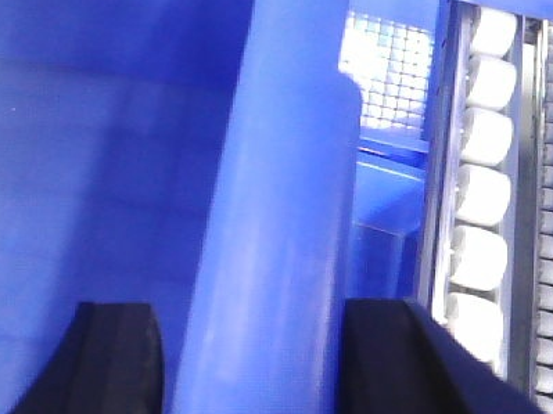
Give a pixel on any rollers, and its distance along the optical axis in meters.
(x=480, y=198), 0.378 metres
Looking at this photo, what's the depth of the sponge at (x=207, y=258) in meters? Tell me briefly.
No sponge in view, so I can't say.
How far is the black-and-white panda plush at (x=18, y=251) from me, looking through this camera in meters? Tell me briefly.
No black-and-white panda plush in view, so I can't say.
